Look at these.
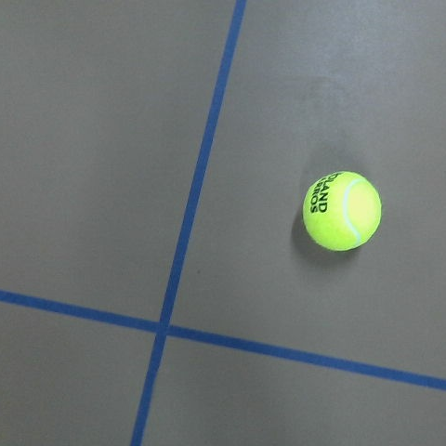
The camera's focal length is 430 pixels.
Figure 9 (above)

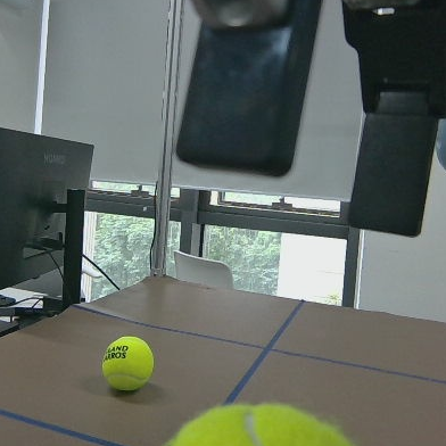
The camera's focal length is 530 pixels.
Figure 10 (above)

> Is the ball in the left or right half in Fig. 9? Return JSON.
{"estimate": "right"}
